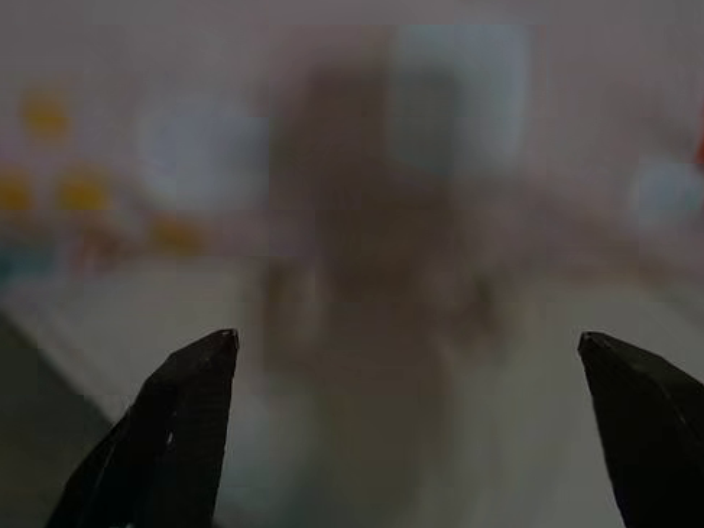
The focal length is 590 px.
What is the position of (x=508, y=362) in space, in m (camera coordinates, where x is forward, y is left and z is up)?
(0.209, -0.056, -0.035)

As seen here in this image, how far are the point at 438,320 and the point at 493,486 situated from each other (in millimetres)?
60

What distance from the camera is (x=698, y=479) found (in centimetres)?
7.3

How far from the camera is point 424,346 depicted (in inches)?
8.40

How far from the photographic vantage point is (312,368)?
21.3cm

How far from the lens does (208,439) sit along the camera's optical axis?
94 millimetres

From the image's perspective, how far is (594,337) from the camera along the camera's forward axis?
0.108 meters

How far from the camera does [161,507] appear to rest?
2.93 inches

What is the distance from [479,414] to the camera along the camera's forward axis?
0.206 meters

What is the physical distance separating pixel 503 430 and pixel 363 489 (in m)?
0.053

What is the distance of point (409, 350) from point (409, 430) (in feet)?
0.092

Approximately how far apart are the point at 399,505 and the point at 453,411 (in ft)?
0.121

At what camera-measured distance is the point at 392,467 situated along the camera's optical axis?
0.667 ft

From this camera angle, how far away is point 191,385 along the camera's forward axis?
8.7 centimetres

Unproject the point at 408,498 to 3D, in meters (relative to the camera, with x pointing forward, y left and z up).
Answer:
(0.200, -0.020, -0.081)

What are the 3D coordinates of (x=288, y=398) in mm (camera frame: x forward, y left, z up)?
(211, 23, -48)
